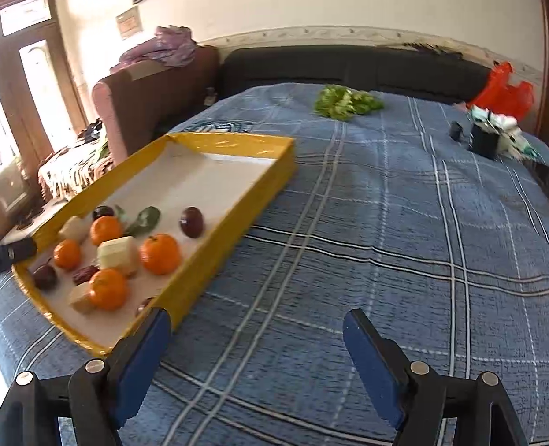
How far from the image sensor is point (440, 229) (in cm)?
24.2

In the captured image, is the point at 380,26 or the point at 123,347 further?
the point at 380,26

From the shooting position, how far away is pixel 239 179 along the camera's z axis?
342 millimetres

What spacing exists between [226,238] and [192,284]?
0.050 metres

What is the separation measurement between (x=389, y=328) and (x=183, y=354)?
147 millimetres

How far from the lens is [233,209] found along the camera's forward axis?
0.222m

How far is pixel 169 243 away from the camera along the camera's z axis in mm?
218

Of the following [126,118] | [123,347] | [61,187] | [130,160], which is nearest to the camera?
[123,347]

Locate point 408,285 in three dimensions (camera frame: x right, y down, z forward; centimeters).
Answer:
(11.0, 4.9, 19.7)

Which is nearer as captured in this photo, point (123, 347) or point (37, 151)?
point (123, 347)

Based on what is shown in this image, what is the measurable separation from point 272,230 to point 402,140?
10.66 inches

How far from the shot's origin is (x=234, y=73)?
1576mm

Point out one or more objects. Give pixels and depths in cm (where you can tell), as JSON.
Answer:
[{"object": "yellow-rimmed white tray", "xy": [233, 224], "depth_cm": 22.7}, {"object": "red bag", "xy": [504, 91]}]

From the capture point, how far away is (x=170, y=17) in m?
1.622

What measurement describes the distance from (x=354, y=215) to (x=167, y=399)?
233 millimetres

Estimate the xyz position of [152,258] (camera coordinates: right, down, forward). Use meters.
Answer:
(-0.102, 0.029, 0.209)

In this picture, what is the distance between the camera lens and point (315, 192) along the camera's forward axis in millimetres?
306

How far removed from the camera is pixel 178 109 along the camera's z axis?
4.836ft
